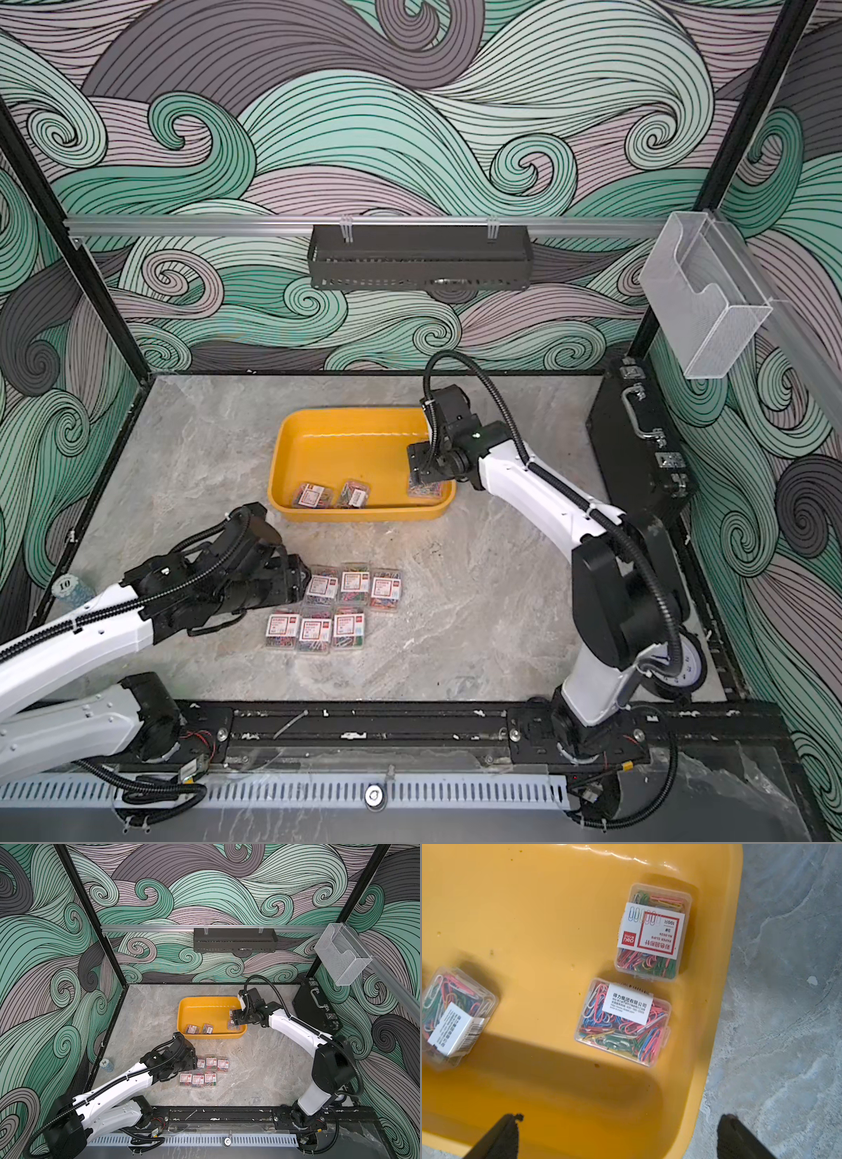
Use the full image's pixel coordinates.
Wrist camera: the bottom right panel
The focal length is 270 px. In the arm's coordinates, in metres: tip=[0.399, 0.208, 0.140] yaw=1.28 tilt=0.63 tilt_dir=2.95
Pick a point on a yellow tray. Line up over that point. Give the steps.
Yellow tray: pixel (482, 847)
Spot straight below the gripper: (625, 1070)
Offset right in the picture ~ -0.138 m
Offset up in the picture ~ 0.193 m
Picture right, in the arm's axes = (cos(yaw), sin(yaw)) = (cos(1.28), sin(1.28)) = (0.287, 0.958)
Picture up, in the arm's axes = (-sin(yaw), cos(yaw)) = (-0.958, 0.287)
Move = offset right * picture right + offset up * picture up = -0.138 * (0.287, 0.958) + 0.193 * (-0.958, 0.287) = (-0.225, -0.077) m
Target = tip + move = (0.399, 0.208) + (-0.225, -0.077) = (0.174, 0.131) m
Distance to move = sqrt((-0.225)**2 + (-0.077)**2) = 0.238 m
Lined up before moving (within 0.02 m)? 0.238 >= 0.02, so no
